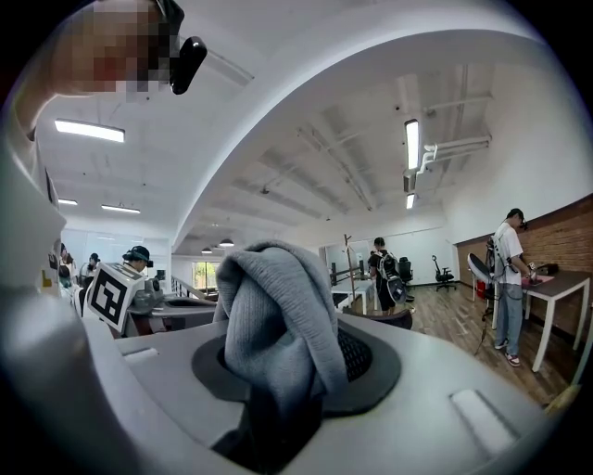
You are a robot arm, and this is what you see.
The point at (305,164) is how far from the camera (m)? 3.2 metres
Is it the case that the point at (248,148) is closer to the camera than the point at (329,225)? yes
please estimate depth for the point at (317,242)
[m] 7.4 metres
